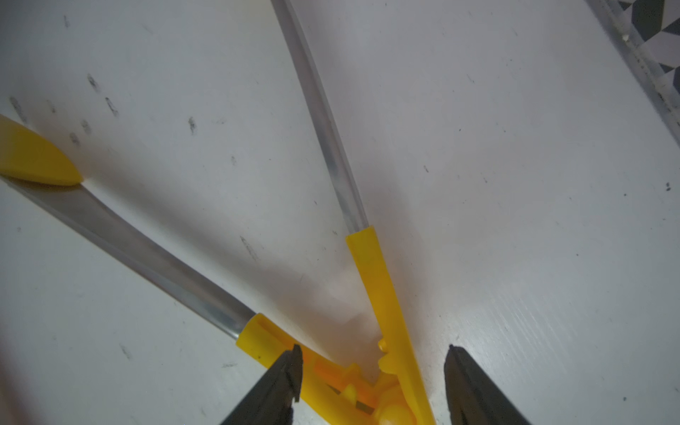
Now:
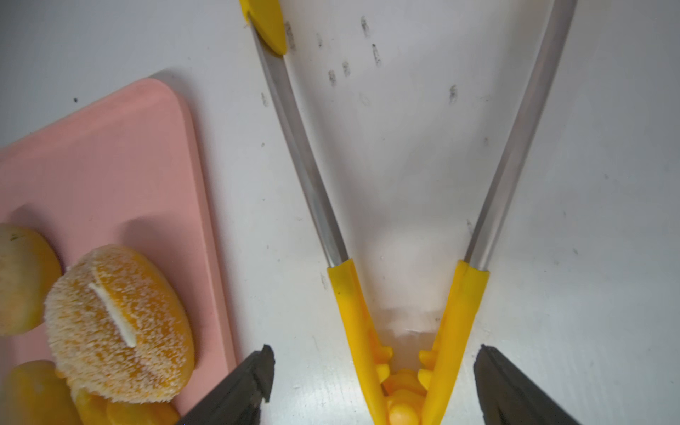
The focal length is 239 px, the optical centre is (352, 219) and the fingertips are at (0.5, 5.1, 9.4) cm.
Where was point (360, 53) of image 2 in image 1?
[96, 109]
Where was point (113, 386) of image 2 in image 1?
out of view
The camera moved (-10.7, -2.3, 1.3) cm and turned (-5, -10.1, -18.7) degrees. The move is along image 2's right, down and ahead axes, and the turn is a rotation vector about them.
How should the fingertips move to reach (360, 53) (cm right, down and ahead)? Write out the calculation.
Same point in image 1: (96, 109)
Lens distortion: small
With the camera's turn undone = (96, 109) rotated by (5, 10.1, 18.7) degrees = (206, 36)
Disparity in x = 206 - 360 = -154 px
Pixels from centre = 206 - 352 = -146 px
Depth = (focal length * move right - pixels from centre * move ahead) / disparity = (239 * (-10.7) - (-146) * 1.3) / (-154) = (-2557.3 - (-189.8)) / (-154) = -2367.5 / (-154) = 15.4 cm
Right of the camera ~ 0.5 cm
Down from the camera ~ -10.1 cm
Offset = (right, down, depth) - fingertips = (0.5, -10.1, 15.4) - (0.5, 5.1, 9.4) = (0.0, -15.2, 6.0) cm
Between the fingers? no
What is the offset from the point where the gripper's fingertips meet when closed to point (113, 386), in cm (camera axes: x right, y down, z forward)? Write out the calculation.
Same point in image 1: out of view, so can't triangulate
Depth ~ 14.1 cm
Right of the camera ~ -14.3 cm
Down from the camera ~ 9.2 cm
Offset = (right, down, depth) - fingertips = (-14.3, 9.2, 14.1) - (0.5, 5.1, 9.4) = (-14.8, 4.1, 4.7) cm
Between the fingers? no
